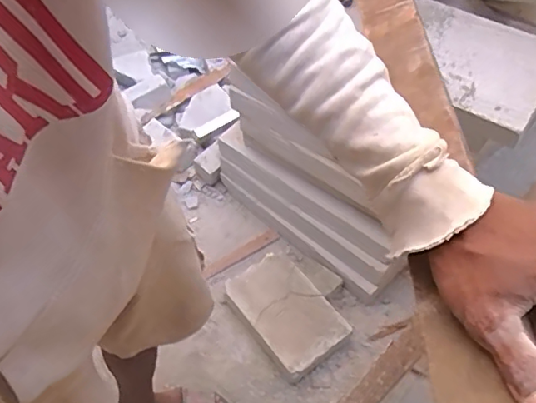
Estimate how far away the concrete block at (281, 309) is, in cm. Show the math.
Endpoints: (248, 267), (324, 359)
Physical size: about 31.9 cm
Size in pixels = sqrt((324 - 248)^2 + (359 - 267)^2) = 119 px
Focal length: about 530 px
Distance = focal length * physical size / size in pixels = 530 * 31.9 / 119 = 142.1 cm
